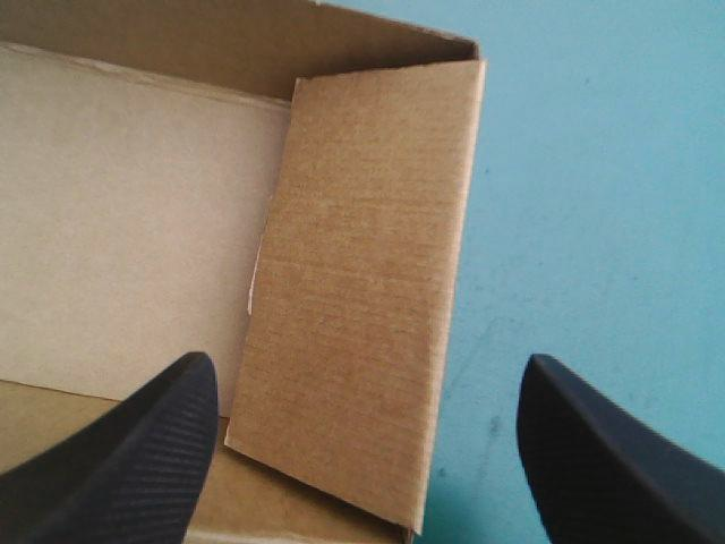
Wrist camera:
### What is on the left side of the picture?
It is an open, empty cardboard box.

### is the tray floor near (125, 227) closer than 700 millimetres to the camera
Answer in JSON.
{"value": true}

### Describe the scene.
An open brown cardboard box with nothing visible inside fills the left side of the view, resting on a blue-green surface. Two dark, rounded gripper fingers reach in from the bottom edge, one on each side of the box's right wall.

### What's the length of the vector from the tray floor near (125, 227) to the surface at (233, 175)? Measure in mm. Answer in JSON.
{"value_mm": 65}

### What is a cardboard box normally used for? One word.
Storage

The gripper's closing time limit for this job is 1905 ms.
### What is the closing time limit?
1905 ms

